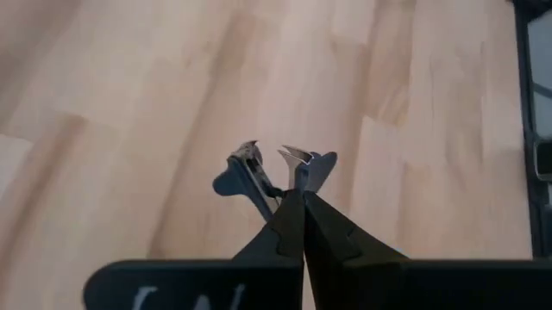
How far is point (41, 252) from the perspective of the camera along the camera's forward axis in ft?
0.544

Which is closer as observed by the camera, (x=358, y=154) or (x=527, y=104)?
(x=358, y=154)

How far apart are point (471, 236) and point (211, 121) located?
252 millimetres

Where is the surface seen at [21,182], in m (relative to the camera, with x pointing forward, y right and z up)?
(0.172, -0.160, -0.016)

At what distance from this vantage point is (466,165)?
273 millimetres

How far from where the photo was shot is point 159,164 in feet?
0.649

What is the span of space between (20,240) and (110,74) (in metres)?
0.122

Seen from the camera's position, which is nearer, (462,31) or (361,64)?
(361,64)

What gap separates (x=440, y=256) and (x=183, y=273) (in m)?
0.264

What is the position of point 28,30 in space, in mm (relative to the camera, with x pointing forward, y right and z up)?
(198, -178, 91)

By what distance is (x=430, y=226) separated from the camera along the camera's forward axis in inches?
9.62

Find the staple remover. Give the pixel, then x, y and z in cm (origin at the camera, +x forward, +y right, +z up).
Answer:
(254, 176), at (14.0, -1.2, -0.9)

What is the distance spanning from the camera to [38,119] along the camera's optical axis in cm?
18.4

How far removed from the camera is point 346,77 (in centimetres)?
26.3

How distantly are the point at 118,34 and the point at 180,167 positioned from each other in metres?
0.117

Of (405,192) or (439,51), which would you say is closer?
(405,192)

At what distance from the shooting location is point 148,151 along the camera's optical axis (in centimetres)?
19.8

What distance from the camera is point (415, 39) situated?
0.993ft
